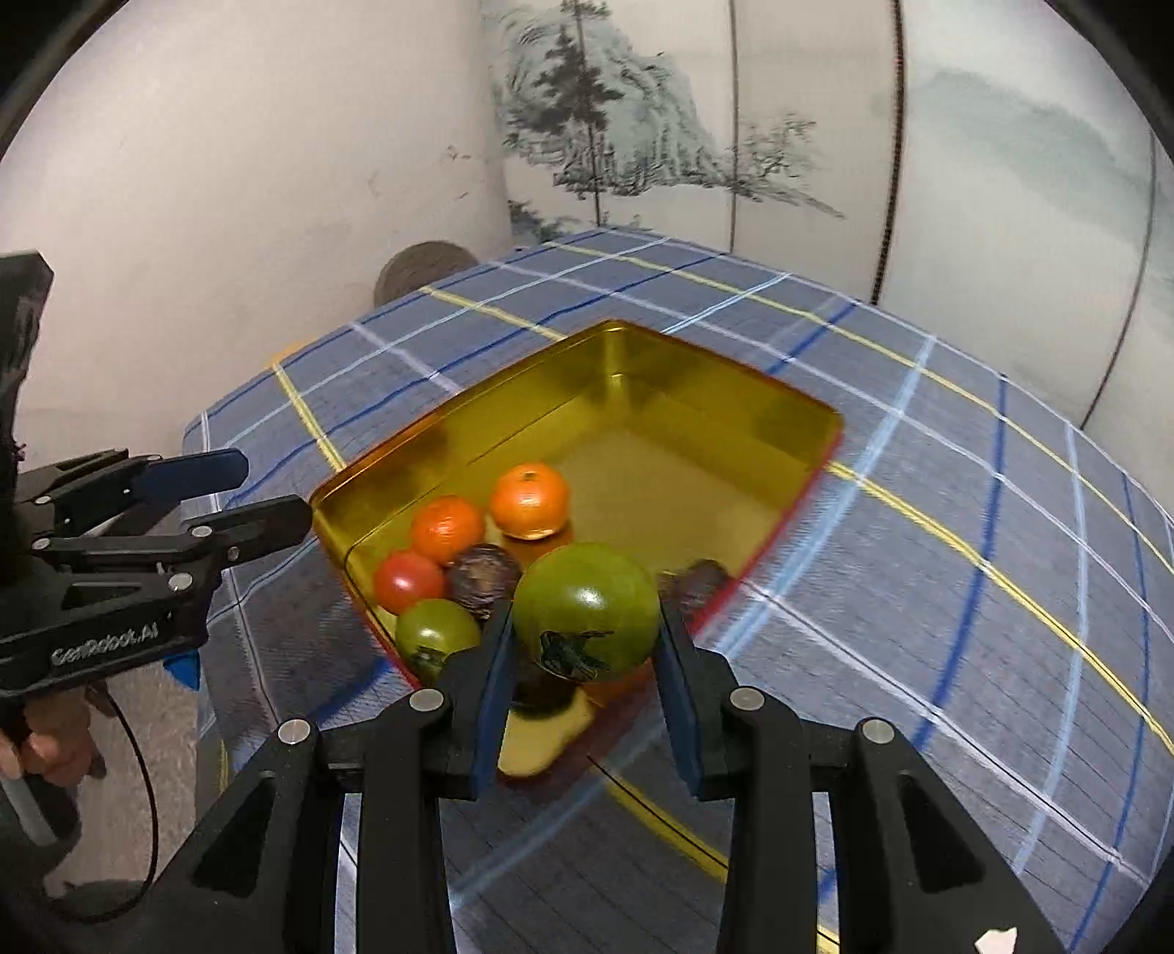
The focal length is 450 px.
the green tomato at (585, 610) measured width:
4 cm
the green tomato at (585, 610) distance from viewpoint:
10 cm
